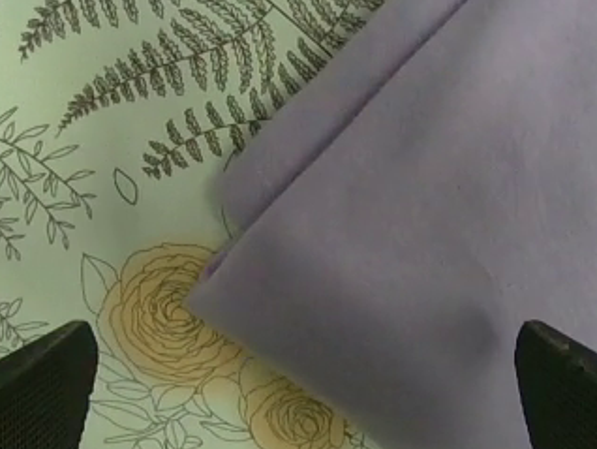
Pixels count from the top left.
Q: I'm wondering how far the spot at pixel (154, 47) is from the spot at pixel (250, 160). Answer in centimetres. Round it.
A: Approximately 3cm.
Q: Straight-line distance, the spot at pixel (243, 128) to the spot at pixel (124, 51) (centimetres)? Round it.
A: Approximately 3cm.
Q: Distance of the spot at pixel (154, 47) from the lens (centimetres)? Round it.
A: Approximately 17cm.
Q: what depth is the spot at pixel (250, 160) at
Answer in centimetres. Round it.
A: Approximately 17cm.
